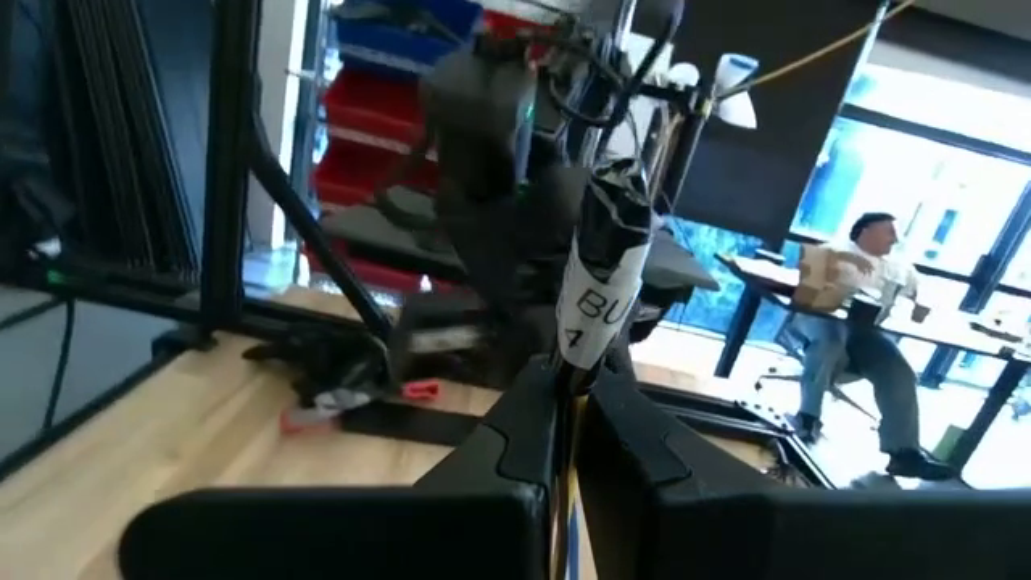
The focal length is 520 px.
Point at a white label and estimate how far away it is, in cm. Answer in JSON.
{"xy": [596, 300], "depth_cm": 7.7}
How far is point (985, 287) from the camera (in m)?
3.37
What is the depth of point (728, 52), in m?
2.76
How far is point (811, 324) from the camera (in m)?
2.41
